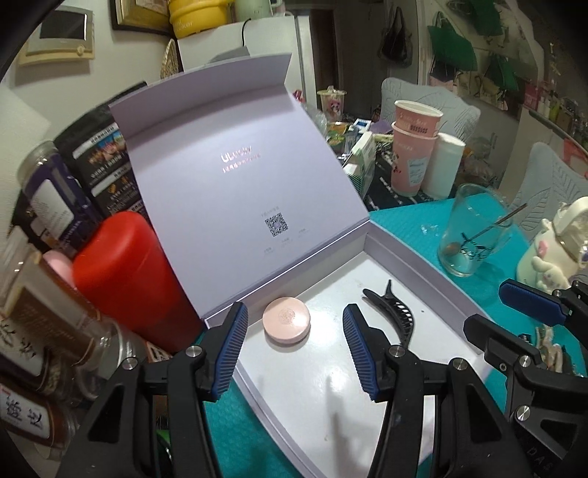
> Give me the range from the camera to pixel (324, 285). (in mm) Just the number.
272
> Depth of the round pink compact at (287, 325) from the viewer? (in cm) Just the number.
22.0
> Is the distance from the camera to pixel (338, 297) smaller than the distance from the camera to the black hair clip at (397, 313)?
No
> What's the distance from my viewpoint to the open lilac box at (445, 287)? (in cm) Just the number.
20.2
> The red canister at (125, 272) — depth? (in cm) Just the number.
14.5
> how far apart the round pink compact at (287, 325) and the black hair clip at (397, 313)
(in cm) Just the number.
11.9
